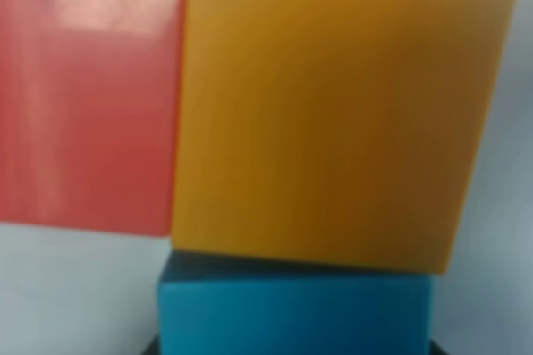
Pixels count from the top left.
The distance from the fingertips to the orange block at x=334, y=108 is 58 millimetres.
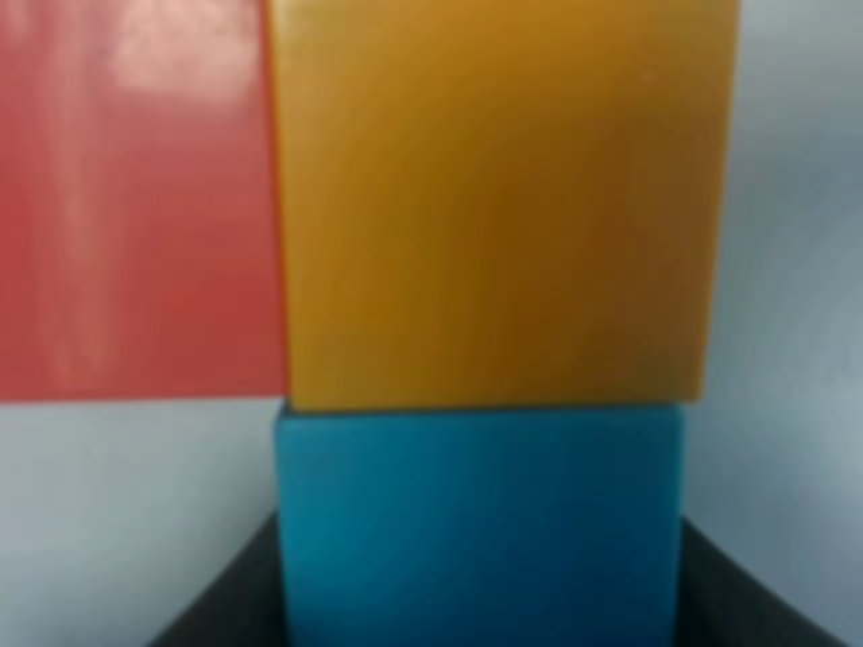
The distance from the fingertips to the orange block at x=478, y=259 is 49 millimetres.
